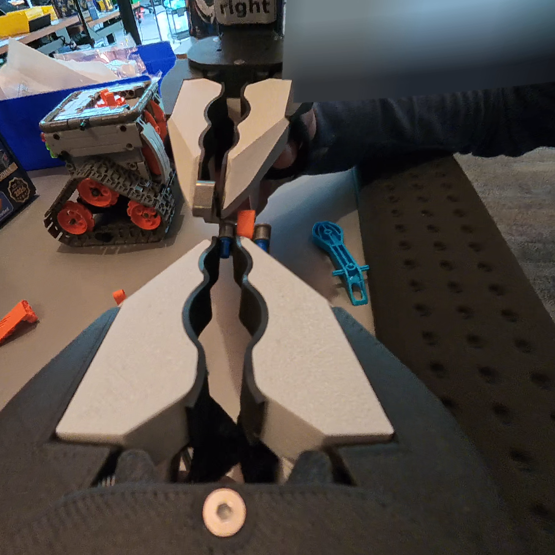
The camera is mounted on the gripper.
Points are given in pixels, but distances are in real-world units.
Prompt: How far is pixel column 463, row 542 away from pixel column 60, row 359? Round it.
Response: That's roughly 0.08m.

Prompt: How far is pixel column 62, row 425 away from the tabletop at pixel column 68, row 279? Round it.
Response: That's roughly 0.29m.

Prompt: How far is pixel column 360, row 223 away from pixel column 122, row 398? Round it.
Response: That's roughly 0.30m.

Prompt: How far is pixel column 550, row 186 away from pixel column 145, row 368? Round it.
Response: That's roughly 2.11m.

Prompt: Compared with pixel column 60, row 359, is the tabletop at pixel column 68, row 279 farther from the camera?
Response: Yes.

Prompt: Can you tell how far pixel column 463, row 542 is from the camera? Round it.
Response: Around 0.05m.

